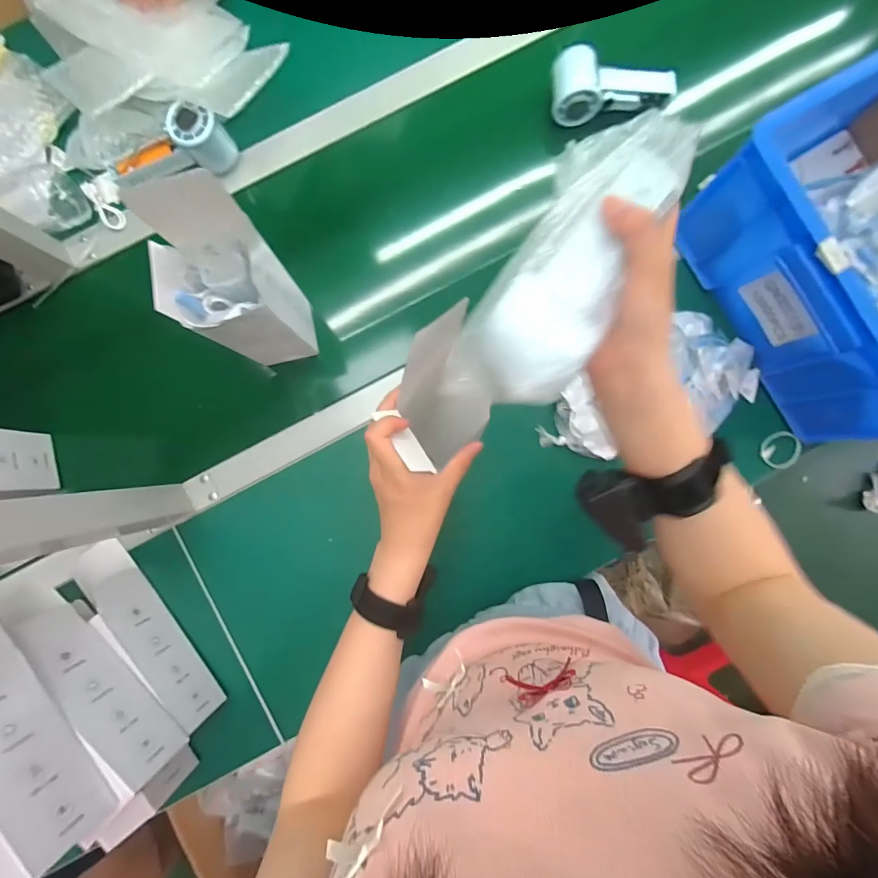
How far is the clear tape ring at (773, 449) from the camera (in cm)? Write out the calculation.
Edge pixels: (759, 450), (802, 450)
Actual size ~ 5.5 cm
Apparent size = 802 - 759 = 43 px
Focal length ~ 420 px
Distance from the camera = focal length * actual size / apparent size = 420 * 5.5 / 43 = 53.7 cm
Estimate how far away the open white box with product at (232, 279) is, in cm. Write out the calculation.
Edge pixels: (142, 181), (276, 365)
Actual size ~ 22.3 cm
Apparent size = sqrt((276 - 142)**2 + (365 - 181)**2) = 228 px
Distance from the camera = focal length * actual size / apparent size = 420 * 22.3 / 228 = 41.1 cm
